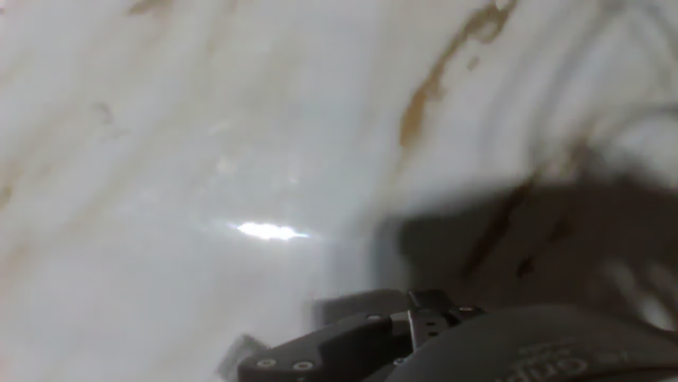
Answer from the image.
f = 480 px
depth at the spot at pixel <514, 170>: 0.28 m
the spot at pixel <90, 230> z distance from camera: 0.27 m
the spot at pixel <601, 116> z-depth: 0.28 m
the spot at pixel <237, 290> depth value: 0.27 m
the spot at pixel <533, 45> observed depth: 0.28 m
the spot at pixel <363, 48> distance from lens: 0.28 m
